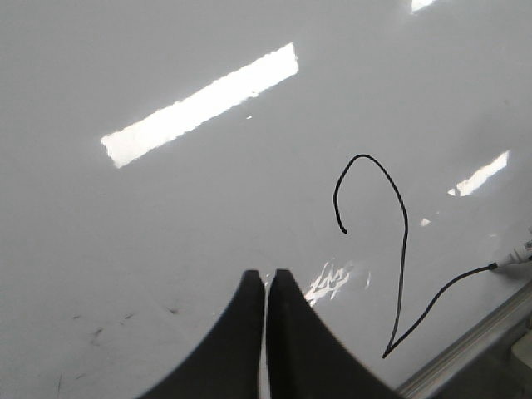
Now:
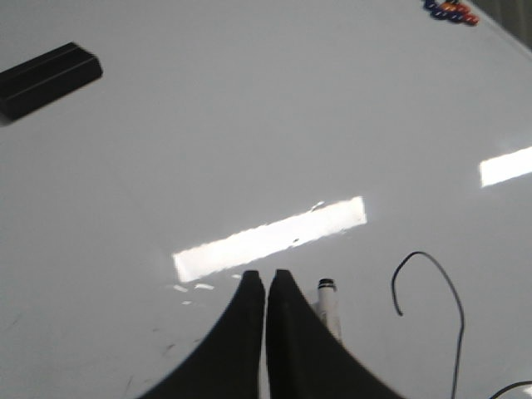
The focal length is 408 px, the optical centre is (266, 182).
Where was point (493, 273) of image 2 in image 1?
[434, 164]
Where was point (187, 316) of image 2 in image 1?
[110, 292]
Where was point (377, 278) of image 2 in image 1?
[318, 197]
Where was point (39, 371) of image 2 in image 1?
out of view
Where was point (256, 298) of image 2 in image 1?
on the gripper
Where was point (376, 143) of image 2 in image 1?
[301, 20]
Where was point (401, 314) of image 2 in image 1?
[345, 232]
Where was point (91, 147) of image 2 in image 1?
out of view
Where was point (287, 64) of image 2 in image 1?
out of view
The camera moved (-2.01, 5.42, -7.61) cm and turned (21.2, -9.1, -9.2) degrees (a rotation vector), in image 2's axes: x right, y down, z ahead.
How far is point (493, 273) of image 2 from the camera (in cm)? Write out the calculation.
Same point in image 1: (434, 164)
Lens distortion: small
With the camera's turn undone = (434, 164) rotated by (-21.2, 9.1, 9.2) degrees = (519, 364)
Parallax in y = 364 − 273 = 91 px
Pixels from centre = 364 − 182 = 182 px
Depth = (focal length × move down − pixels from centre × move ahead) / parallax = (408 × 5.42 − 182 × (-7.61)) / 91 = (2211.36 − (-1385.02)) / 91 = 3596.38 / 91 = 39.5 cm
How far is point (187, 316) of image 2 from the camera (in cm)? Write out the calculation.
Same point in image 1: (110, 292)
Lens distortion: small
With the camera's turn undone = (110, 292) rotated by (-21.2, 9.1, 9.2) degrees = (131, 442)
Parallax in y = 442 − 316 = 126 px
Pixels from centre = 442 − 182 = 260 px
Depth = (focal length × move down − pixels from centre × move ahead) / parallax = (408 × 5.42 − 260 × (-7.61)) / 126 = (2211.36 − (-1978.6)) / 126 = 4189.96 / 126 = 33.3 cm
